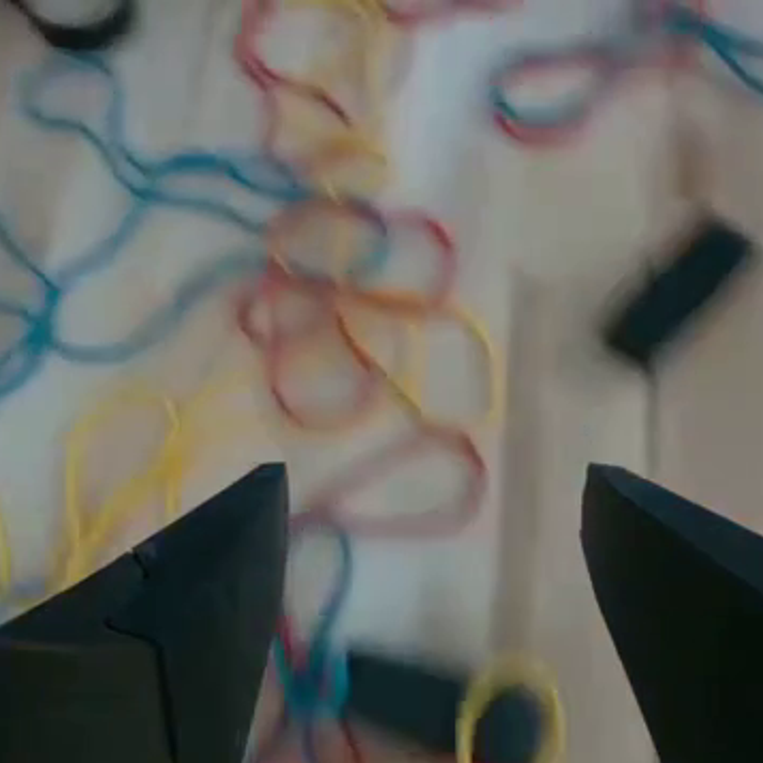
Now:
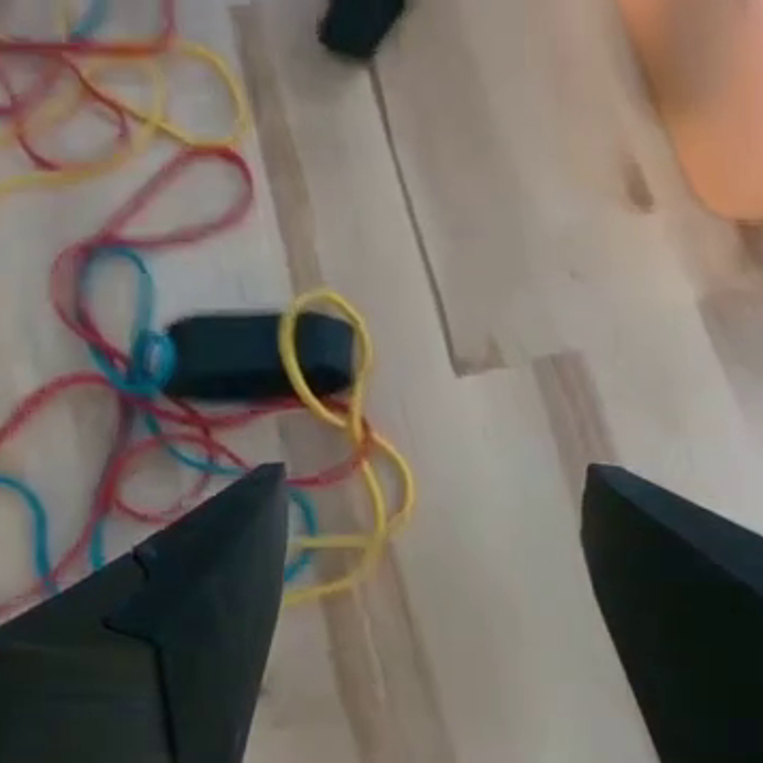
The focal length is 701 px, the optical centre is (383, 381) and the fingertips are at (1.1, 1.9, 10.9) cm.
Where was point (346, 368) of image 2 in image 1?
out of view
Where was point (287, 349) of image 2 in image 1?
[464, 729]
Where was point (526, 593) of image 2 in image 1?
out of view
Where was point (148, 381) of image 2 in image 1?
[318, 694]
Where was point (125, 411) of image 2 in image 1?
[283, 718]
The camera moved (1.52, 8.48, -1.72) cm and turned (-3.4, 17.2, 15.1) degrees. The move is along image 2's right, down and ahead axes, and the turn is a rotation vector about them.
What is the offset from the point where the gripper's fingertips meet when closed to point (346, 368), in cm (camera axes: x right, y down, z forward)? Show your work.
Match in image 1: out of view, so can't triangulate
Estimated depth ≈ 20.4 cm
Right of the camera = (x − centre x) × depth ÷ focal length = (346 − 383) × 20.4 ÷ 701 = -1.1 cm
Down from the camera = (y − centre y) × depth ÷ focal length = (368 − 381) × 20.4 ÷ 701 = -0.4 cm
From the fingertips = (right, down, depth) − fingertips = (-1.1, -0.4, 20.4) − (1.1, 1.9, 10.9) = (-2.2, -2.3, 9.5) cm
Is that point where the fingertips would close? no
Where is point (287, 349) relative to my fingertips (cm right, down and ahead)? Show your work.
Match in image 1: (464, 729)
Lens distortion: small
Without the rotation = (464, 729) rotated by (3.4, -17.2, -15.1) degrees = (335, 672)
Parallax in y = 672 − 349 = 323 px
Pixels from centre = 672 − 381 = 291 px
Depth = (focal length × move down − pixels from centre × move ahead) ÷ parallax = (701 × 8.48 − 291 × (-1.72)) ÷ 323 = (5944.48 − (-500.52)) ÷ 323 = 6445 ÷ 323 = 20.0 cm
Right of the camera = (x − centre x) × depth ÷ focal length = (287 − 383) × 20.0 ÷ 701 = -2.7 cm
Down from the camera = (y − centre y) × depth ÷ focal length = (349 − 381) × 20.0 ÷ 701 = -0.9 cm
From the fingertips = (right, down, depth) − fingertips = (-2.7, -0.9, 20.0) − (1.1, 1.9, 10.9) = (-3.8, -2.8, 9.1) cm
Is that point where the fingertips would close? no
